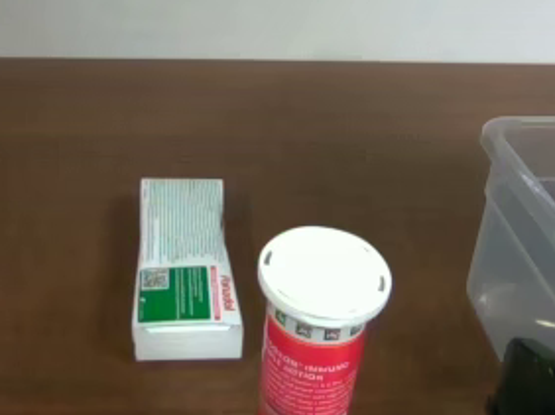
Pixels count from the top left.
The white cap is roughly 0.03 m across.
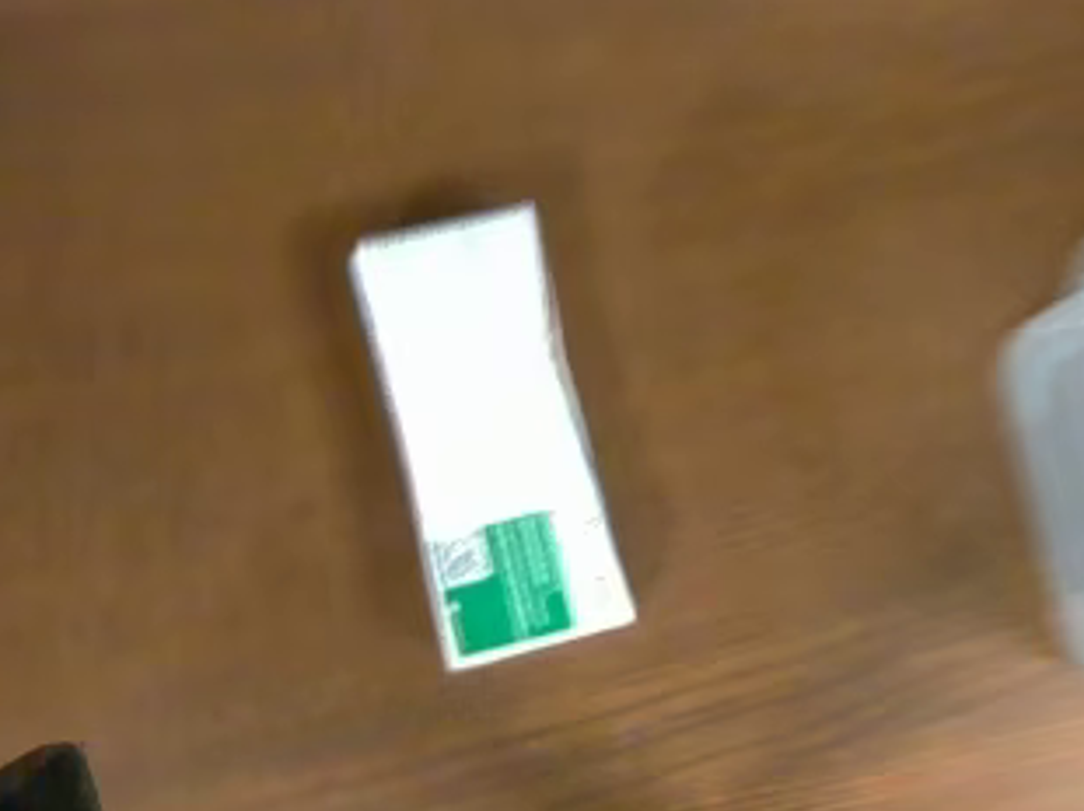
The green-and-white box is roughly 0.05 m across.
